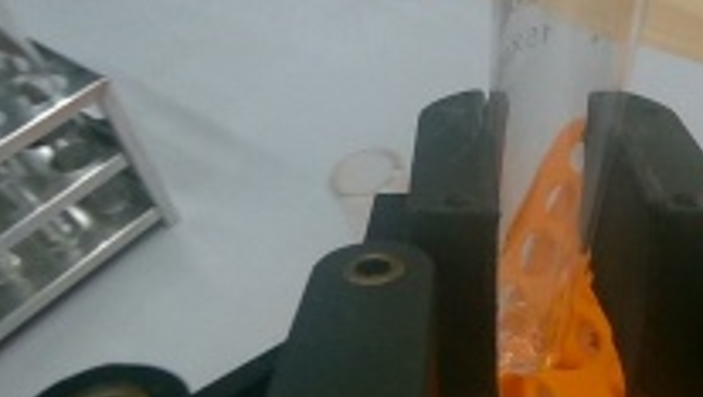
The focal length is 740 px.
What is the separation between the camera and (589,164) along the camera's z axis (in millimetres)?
80

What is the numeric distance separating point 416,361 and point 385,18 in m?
0.36

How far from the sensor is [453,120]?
0.304 ft

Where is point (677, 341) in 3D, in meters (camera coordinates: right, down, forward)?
(0.036, 0.016, 0.077)

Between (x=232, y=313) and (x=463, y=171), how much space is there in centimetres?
21.3

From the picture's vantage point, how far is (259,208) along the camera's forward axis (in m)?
0.32

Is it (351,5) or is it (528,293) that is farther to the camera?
(351,5)

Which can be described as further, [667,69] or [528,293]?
[667,69]

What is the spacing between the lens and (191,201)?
0.33 meters

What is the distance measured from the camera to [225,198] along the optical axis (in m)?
0.33

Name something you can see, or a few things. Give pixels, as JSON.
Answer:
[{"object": "glass test tube", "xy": [568, 11]}]

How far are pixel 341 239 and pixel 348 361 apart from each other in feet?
0.78

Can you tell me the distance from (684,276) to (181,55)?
371 millimetres

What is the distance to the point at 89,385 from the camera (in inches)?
2.68

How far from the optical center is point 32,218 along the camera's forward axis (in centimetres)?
27.9

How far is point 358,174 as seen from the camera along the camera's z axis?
5.92 inches

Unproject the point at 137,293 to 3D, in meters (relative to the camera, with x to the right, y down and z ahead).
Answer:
(-0.078, 0.036, 0.300)

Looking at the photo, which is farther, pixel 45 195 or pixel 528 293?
pixel 45 195
